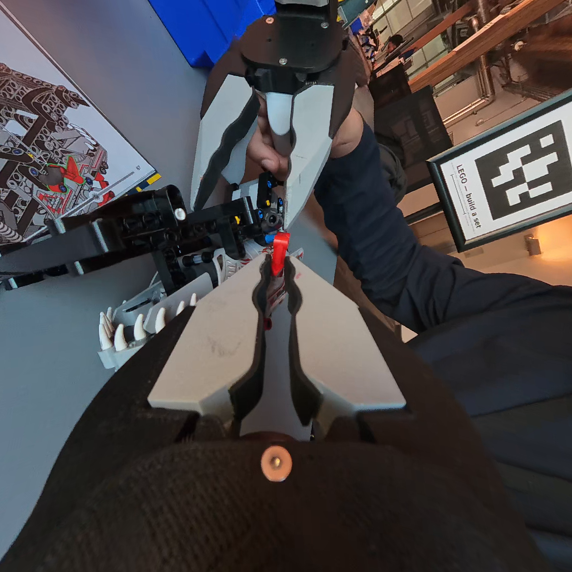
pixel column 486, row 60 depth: 466 centimeters.
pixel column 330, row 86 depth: 17 centimeters.
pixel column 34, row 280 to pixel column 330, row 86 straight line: 20 centimeters.
